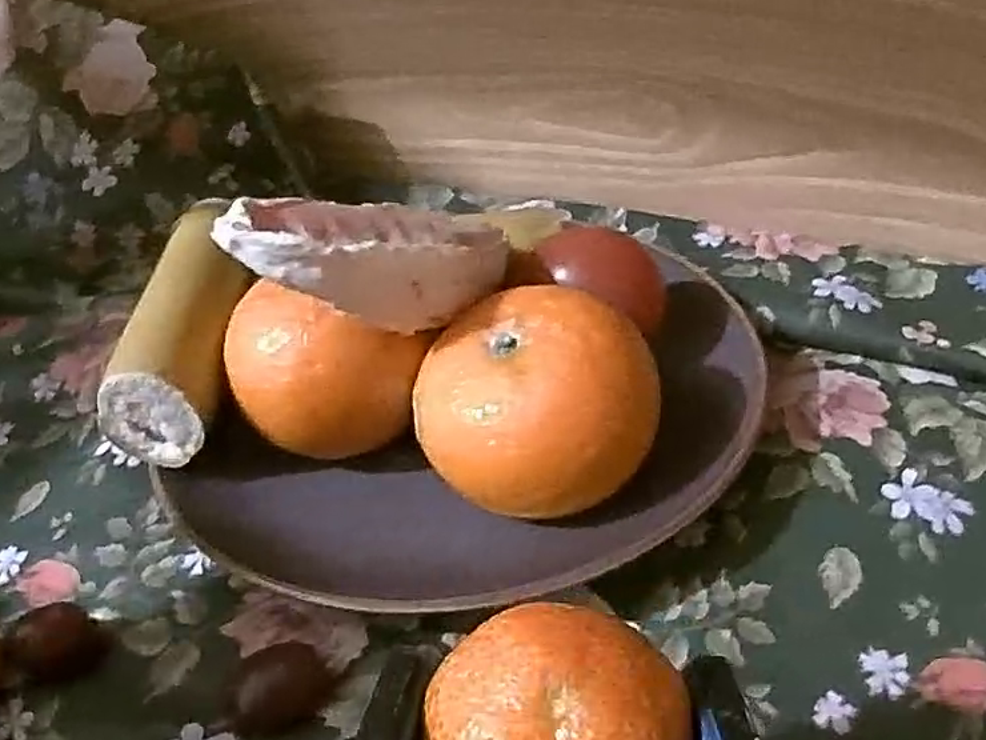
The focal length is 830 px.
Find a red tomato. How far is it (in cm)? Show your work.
Pixel: (584, 258)
Edge pixels: (552, 236), (665, 302)
Apparent size = √((665 - 552)² + (302 - 236)²) = 131 px
True size ≈ 4.0 cm
Depth = focal length × true size / apparent size = 830 × 4.0 / 131 = 25.3 cm
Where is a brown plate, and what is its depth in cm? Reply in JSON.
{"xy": [361, 534], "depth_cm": 22.1}
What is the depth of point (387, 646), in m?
0.201
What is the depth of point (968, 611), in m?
0.201
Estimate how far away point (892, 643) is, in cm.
19.6
